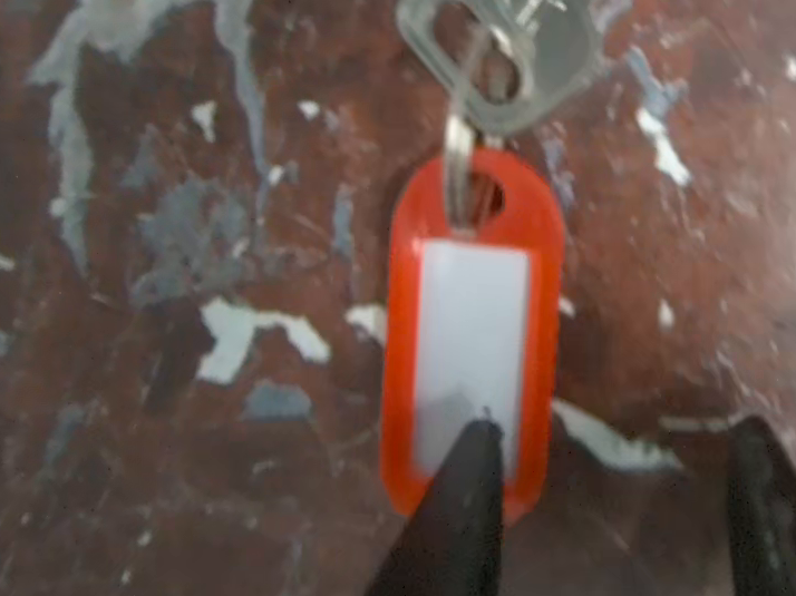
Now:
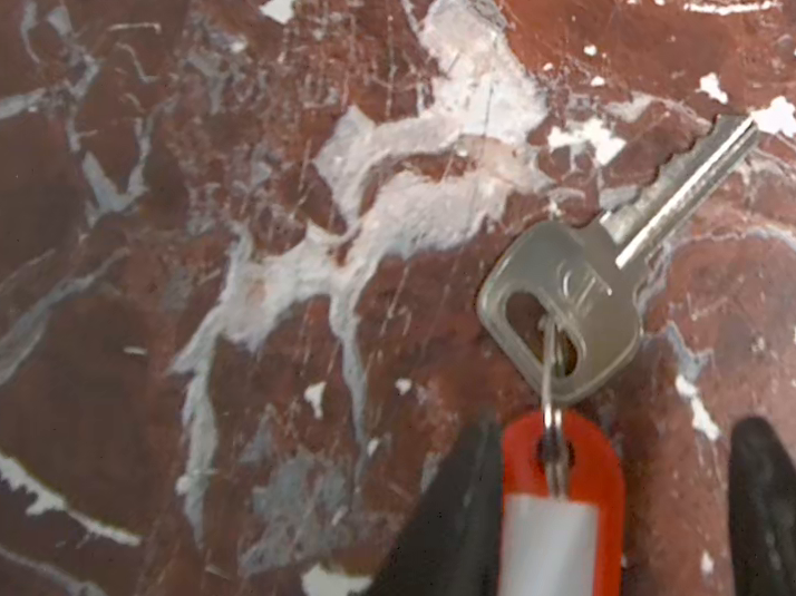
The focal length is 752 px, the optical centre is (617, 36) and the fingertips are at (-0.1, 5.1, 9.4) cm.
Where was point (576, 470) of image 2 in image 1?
[505, 215]
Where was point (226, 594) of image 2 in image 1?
[118, 323]
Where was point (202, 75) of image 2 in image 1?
out of view
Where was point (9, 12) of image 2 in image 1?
out of view
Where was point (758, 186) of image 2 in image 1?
out of view
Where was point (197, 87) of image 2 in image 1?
out of view
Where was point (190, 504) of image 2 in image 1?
[67, 228]
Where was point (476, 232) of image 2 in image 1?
out of view
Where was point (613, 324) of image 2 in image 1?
[564, 46]
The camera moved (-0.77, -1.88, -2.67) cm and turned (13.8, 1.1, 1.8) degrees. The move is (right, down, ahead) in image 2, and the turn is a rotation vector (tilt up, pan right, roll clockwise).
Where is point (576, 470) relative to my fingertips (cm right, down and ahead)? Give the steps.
In image 1: (505, 215)
Lens distortion: small
Without the rotation = (505, 215) rotated by (-13.8, -1.1, -1.8) degrees = (488, 427)
Parallax in x = 488 - 576 = -88 px
Pixels from centre = 488 - 617 = -129 px
Depth = (focal length * move right - pixels from centre * move ahead) / parallax = (752 * (-0.77) - (-129) * (-2.67)) / (-88) = (-579.04 - 344.43) / (-88) = -923.47 / (-88) = 10.5 cm
Right of the camera: about -0.6 cm
Down from the camera: about 5.7 cm
Offset = (right, down, depth) - fingertips = (-0.6, 5.7, 10.5) - (-0.1, 5.1, 9.4) = (-0.5, 0.6, 1.1) cm
Would the fingertips close on that exact spot? maybe
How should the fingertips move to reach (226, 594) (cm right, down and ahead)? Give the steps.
In image 1: (118, 323)
Lens distortion: small
Without the rotation = (118, 323) rotated by (-13.8, -1.1, -1.8) degrees = (38, 582)
Parallax in x = 38 - 226 = -188 px
Pixels from centre = 38 - 617 = -579 px
Depth = (focal length * move right - pixels from centre * move ahead) / parallax = (752 * (-0.77) - (-579) * (-2.67)) / (-188) = (-579.04 - 1545.93) / (-188) = -2124.97 / (-188) = 11.3 cm
Right of the camera: about -5.9 cm
Down from the camera: about 7.9 cm
Offset = (right, down, depth) - fingertips = (-5.9, 7.9, 11.3) - (-0.1, 5.1, 9.4) = (-5.8, 2.8, 1.9) cm
Would the fingertips close on that exact spot? no
